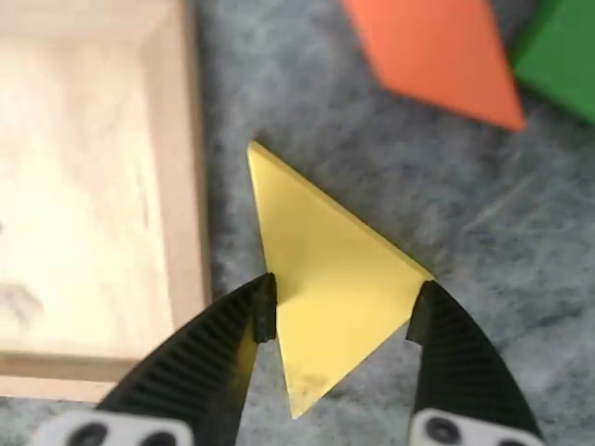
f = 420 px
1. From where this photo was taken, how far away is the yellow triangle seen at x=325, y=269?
Somewhere near 4.6 in.
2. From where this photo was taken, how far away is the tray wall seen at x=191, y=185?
Somewhere near 4.2 in.
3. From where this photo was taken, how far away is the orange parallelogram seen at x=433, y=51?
Somewhere near 3.5 in.
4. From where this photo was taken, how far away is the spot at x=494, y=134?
Somewhere near 4.1 in.
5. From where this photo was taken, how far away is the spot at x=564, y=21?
Somewhere near 3.3 in.
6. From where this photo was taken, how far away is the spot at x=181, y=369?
Somewhere near 3.5 in.
